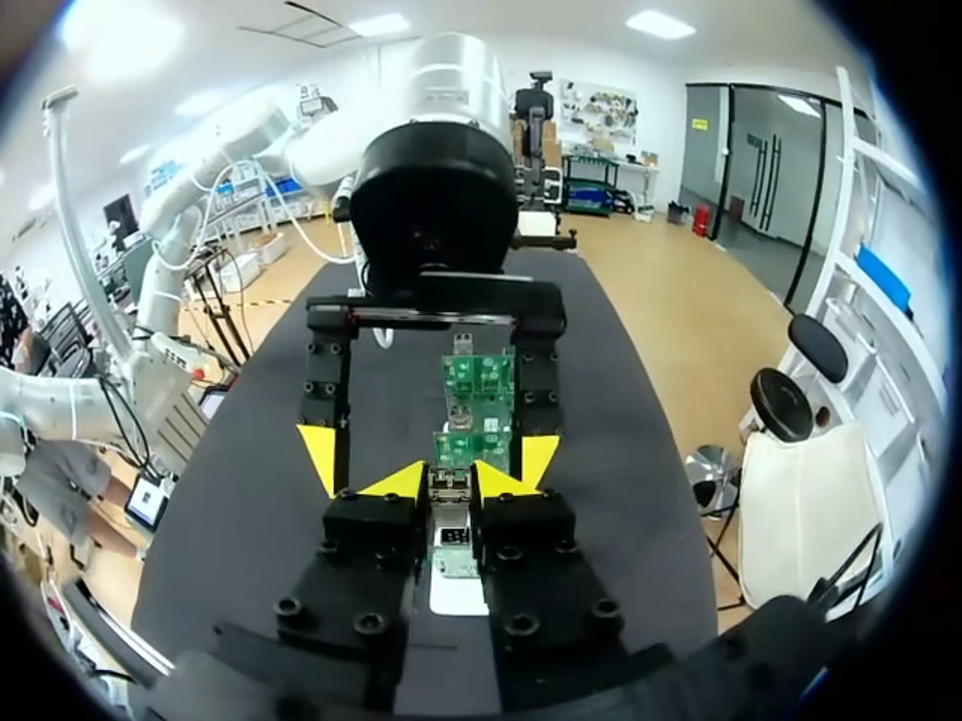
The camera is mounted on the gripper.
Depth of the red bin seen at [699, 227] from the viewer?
3019mm
